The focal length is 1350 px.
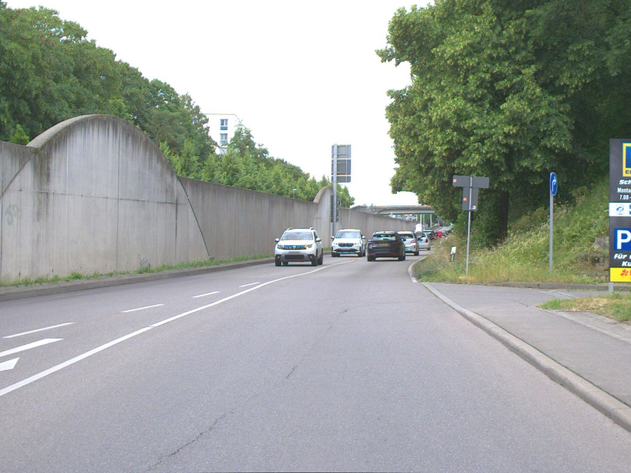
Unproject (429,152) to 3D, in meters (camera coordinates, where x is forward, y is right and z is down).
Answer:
(43.85, 3.70, -2.70)

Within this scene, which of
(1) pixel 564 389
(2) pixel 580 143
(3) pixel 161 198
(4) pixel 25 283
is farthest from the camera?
(3) pixel 161 198

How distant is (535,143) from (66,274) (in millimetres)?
15297

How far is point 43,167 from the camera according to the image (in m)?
32.4

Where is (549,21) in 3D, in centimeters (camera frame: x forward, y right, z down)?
(4306, 746, -680)

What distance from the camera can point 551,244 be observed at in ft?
127

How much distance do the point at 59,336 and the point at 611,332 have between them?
735 centimetres

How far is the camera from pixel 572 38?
1658 inches

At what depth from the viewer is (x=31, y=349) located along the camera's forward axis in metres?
16.3

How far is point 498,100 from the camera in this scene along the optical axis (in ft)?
139

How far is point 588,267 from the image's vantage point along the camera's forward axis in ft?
123

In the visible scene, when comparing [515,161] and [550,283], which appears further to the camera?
[515,161]

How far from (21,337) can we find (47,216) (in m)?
15.0

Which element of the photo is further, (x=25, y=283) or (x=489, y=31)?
(x=489, y=31)

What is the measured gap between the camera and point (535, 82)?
1673 inches

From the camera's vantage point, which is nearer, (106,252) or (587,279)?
(587,279)

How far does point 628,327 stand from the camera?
61.9 ft

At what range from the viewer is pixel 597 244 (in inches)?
1503

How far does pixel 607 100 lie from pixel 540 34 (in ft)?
18.7

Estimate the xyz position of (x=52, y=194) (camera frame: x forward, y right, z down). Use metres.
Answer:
(33.04, -6.45, -1.02)

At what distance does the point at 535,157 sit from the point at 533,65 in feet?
10.1

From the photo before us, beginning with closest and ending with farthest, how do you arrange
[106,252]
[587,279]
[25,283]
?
[25,283] → [587,279] → [106,252]

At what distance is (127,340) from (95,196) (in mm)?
19782
